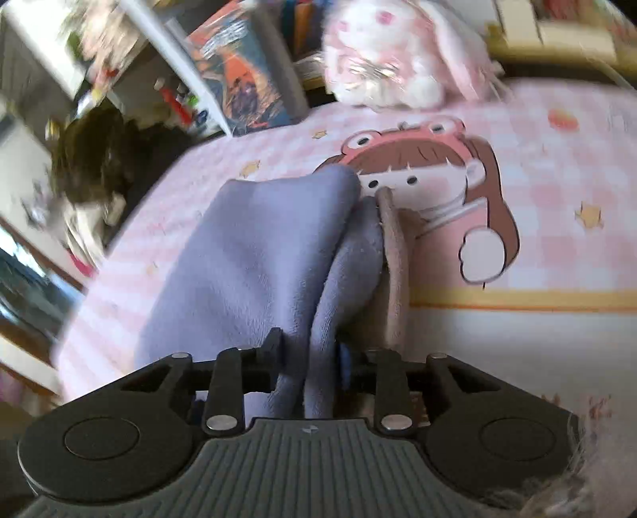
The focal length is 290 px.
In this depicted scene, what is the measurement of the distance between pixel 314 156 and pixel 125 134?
579mm

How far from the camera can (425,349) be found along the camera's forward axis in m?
0.157

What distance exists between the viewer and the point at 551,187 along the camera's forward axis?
0.166 metres

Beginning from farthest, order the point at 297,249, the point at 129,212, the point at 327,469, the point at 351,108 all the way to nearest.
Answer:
the point at 129,212
the point at 351,108
the point at 297,249
the point at 327,469

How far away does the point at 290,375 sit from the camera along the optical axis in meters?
0.122

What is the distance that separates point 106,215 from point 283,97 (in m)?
0.507

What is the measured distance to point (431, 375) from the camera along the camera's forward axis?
0.079 m

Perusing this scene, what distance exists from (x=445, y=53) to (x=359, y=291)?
28.0 cm

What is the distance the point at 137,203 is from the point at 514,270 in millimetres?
690

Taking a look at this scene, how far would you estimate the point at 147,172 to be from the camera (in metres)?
0.599

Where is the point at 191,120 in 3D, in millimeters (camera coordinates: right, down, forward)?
(-282, -350, 620)

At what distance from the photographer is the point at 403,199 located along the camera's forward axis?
233mm

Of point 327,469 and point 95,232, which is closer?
point 327,469

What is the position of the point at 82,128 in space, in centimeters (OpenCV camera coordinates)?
(-55.9, -34.1, 51.9)

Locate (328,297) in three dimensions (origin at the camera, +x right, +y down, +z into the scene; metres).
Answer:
(0.009, 0.014, 0.130)

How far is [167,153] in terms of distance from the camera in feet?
2.084

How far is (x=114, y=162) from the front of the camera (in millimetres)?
568

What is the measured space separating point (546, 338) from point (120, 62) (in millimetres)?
805

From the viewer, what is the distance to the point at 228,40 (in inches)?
13.95

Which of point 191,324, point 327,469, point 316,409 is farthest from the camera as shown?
point 191,324

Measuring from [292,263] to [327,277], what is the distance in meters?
0.021

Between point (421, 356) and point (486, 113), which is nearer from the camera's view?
point (421, 356)

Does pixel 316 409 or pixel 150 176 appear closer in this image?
pixel 316 409
